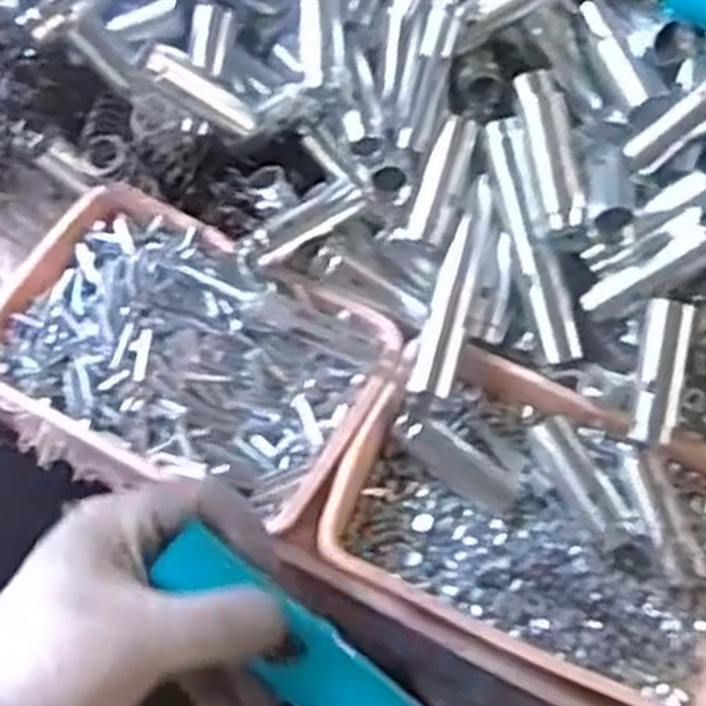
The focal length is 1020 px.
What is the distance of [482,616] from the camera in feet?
1.64

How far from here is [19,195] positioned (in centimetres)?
61.4

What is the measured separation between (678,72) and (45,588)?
40.7 centimetres

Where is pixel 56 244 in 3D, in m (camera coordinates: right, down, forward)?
(-0.165, -0.060, 0.559)

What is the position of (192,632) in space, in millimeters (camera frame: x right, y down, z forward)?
(-56, 97, 355)

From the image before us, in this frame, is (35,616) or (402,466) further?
(402,466)

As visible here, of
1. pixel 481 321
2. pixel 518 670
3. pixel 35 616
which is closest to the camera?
pixel 35 616

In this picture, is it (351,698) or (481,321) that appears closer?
(351,698)

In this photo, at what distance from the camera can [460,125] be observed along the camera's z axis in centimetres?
54.3

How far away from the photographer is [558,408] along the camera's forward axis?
53.2 centimetres

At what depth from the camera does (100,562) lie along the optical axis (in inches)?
14.59

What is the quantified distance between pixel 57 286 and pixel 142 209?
64 mm

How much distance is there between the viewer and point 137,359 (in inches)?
20.55

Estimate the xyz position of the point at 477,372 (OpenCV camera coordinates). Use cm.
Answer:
(6.6, 1.0, 54.3)

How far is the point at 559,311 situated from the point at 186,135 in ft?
0.75

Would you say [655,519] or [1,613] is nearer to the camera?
[1,613]

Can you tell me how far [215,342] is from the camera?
0.53 m

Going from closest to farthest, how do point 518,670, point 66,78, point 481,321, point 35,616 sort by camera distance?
point 35,616 → point 518,670 → point 481,321 → point 66,78

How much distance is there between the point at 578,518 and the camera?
515 millimetres

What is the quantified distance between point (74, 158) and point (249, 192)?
106 mm

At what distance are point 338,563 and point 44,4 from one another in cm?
34.5

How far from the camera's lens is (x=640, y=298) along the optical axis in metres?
0.52

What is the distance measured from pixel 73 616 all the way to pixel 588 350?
297 millimetres
